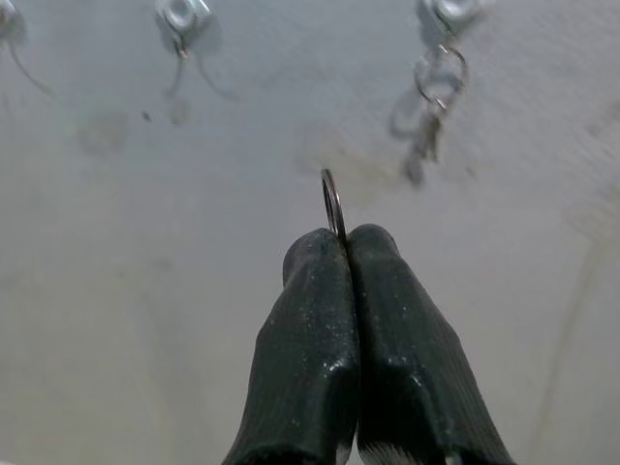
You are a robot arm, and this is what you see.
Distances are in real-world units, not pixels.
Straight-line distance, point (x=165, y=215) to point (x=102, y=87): 151 millimeters.
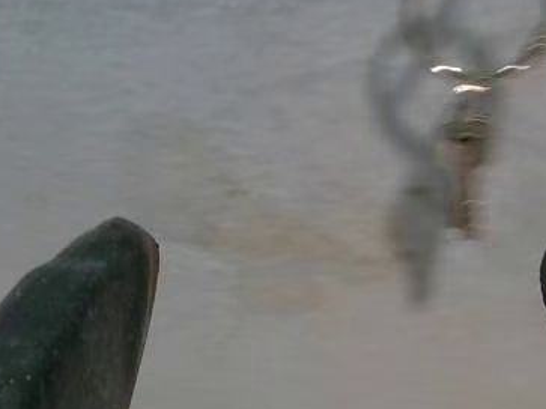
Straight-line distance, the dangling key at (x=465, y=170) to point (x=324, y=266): 66 millimeters.
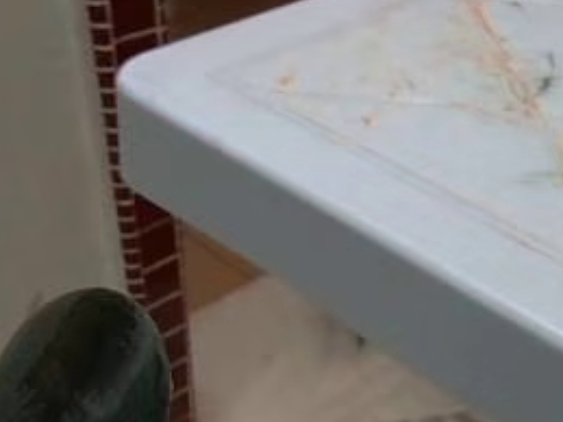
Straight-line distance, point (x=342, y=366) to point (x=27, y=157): 544 millimeters.
